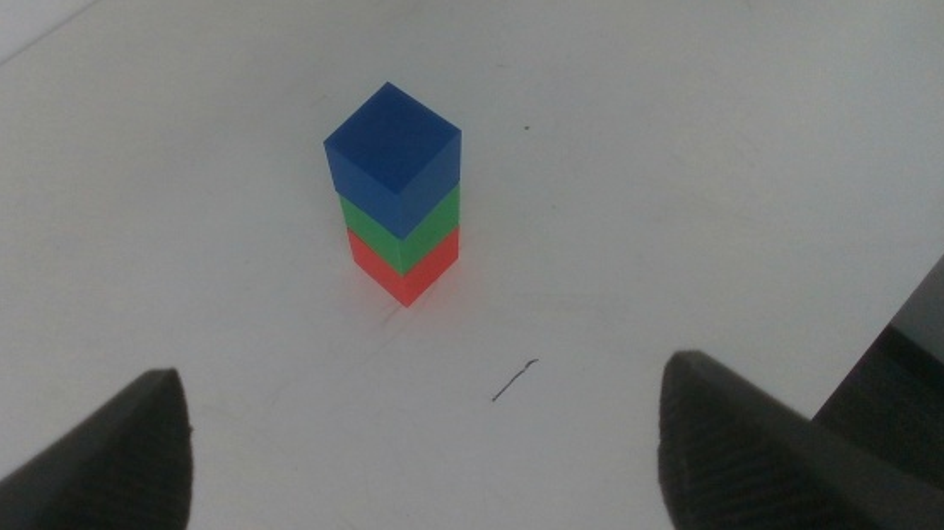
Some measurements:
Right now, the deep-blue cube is 0.278 m from the gripper tips.
